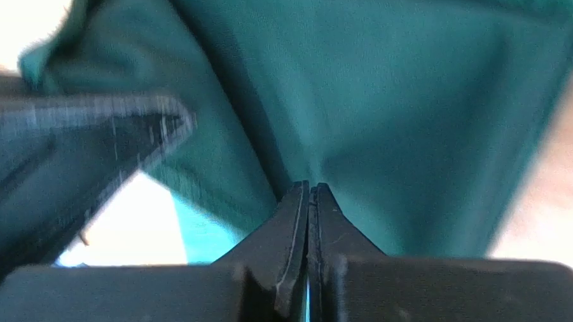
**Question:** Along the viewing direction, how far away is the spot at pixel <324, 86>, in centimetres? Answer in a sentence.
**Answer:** The camera sees the spot at pixel <324, 86> at a depth of 12.5 centimetres.

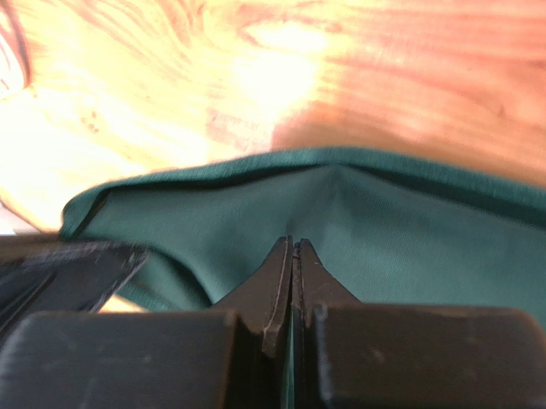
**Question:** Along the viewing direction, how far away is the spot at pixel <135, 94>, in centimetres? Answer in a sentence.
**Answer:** The camera sees the spot at pixel <135, 94> at a depth of 22.6 centimetres.

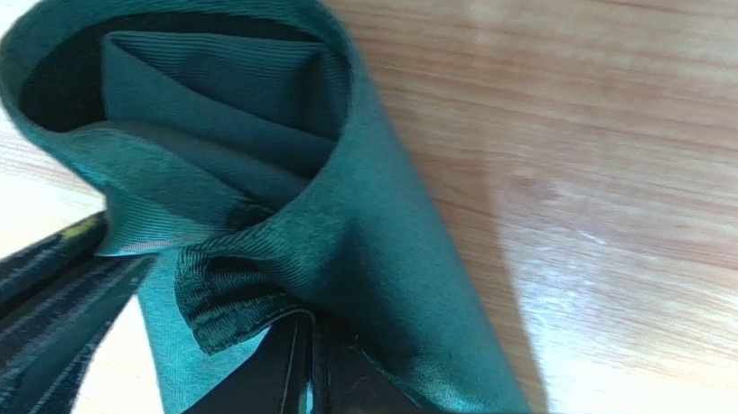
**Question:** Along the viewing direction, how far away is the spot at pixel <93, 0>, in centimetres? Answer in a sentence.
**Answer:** The camera sees the spot at pixel <93, 0> at a depth of 10.4 centimetres.

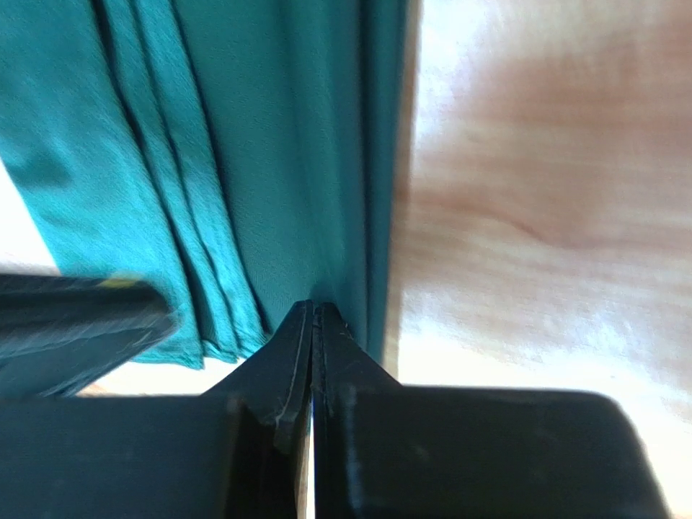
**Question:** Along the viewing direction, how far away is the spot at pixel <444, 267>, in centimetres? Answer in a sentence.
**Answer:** The camera sees the spot at pixel <444, 267> at a depth of 12.6 centimetres.

